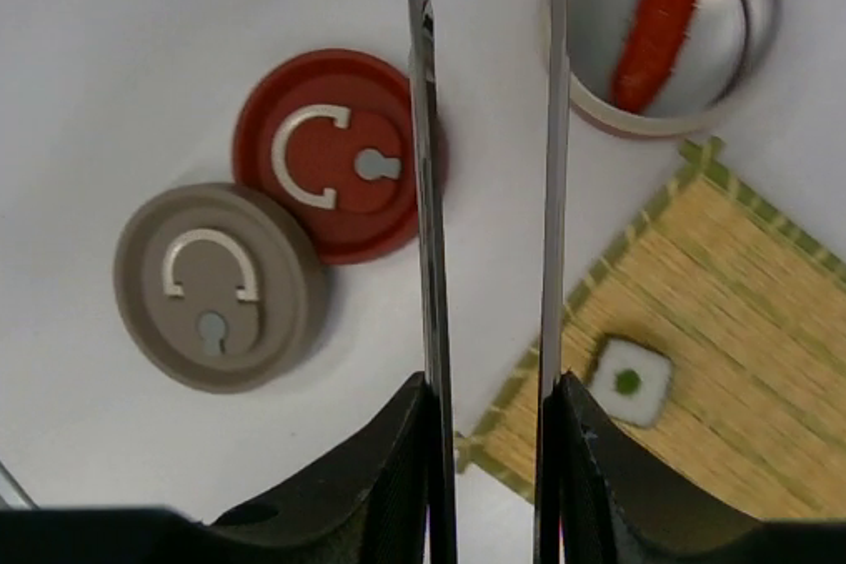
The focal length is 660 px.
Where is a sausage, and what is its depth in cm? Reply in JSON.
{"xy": [665, 0], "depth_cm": 31.8}
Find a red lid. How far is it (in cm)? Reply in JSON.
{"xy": [323, 125], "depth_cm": 35.0}
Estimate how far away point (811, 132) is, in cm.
35.4
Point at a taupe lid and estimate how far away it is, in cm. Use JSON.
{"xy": [220, 278], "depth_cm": 34.7}
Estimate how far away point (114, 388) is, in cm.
38.6
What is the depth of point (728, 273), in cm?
35.7
